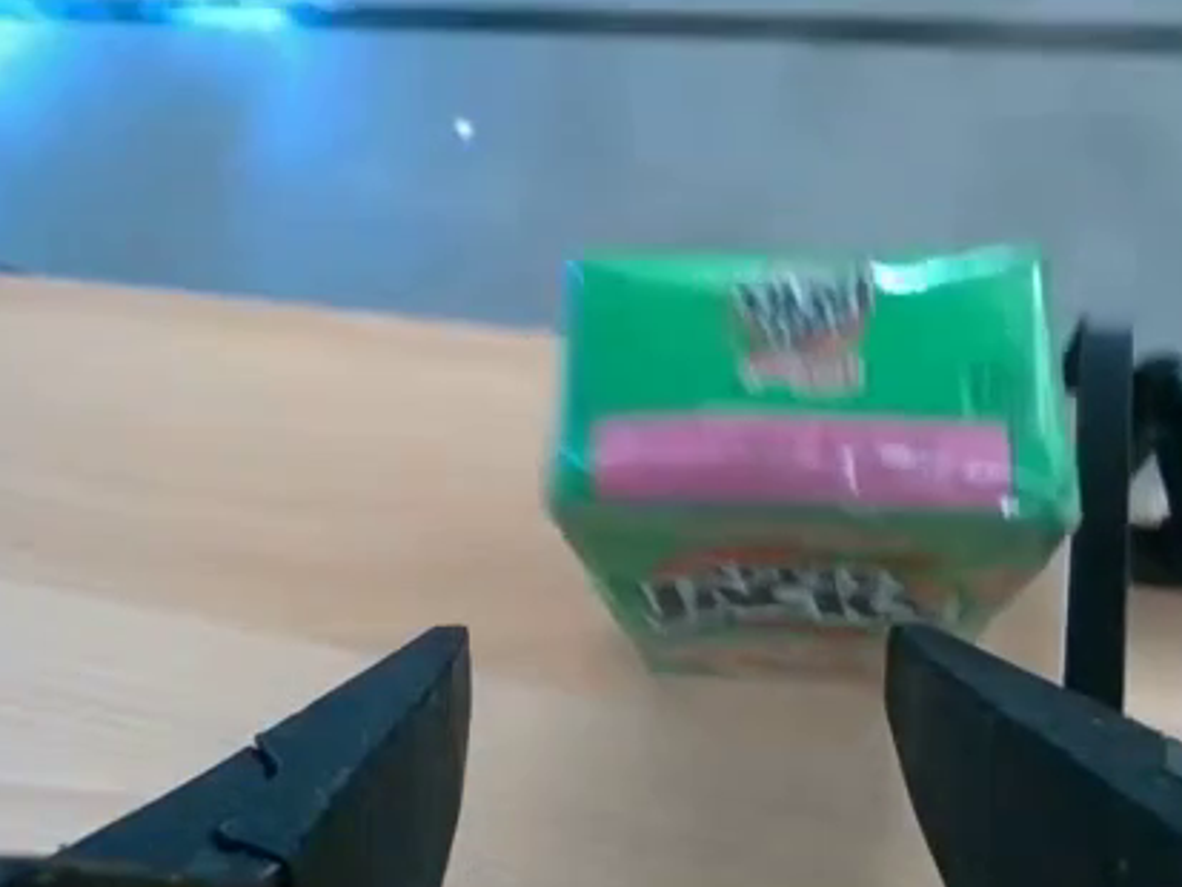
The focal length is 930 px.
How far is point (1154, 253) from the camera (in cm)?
141.0
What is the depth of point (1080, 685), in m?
0.191
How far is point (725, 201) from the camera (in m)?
1.581
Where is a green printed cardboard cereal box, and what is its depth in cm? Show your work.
Pixel: (817, 490)
Edge pixels: (550, 468), (1070, 456)
Apparent size = √((1070 − 550)² + (468 − 456)²) = 520 px
Actual size ≈ 6.9 cm
Distance = focal length × actual size / apparent size = 930 × 6.9 / 520 = 12.3 cm
